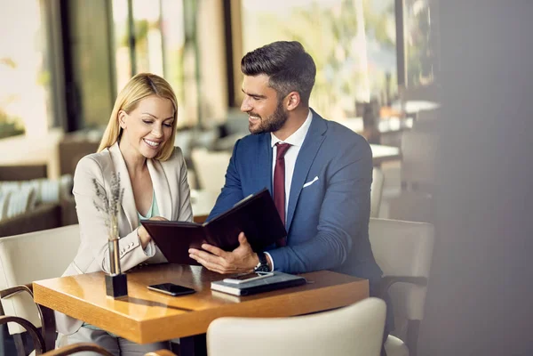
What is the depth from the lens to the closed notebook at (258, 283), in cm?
230.5
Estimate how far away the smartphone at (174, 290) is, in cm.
232.4
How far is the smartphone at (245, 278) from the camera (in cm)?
237.9
